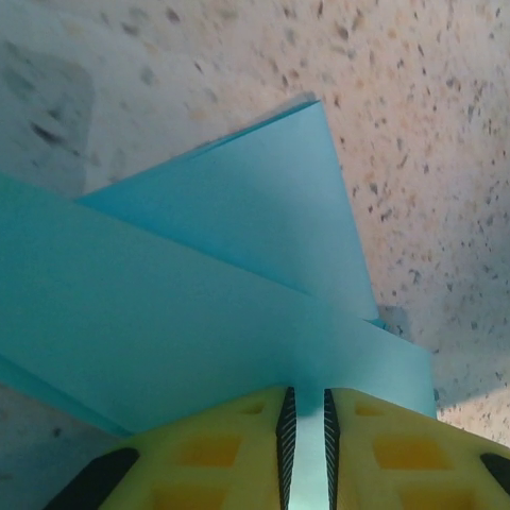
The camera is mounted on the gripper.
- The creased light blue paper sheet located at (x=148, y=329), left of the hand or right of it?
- left
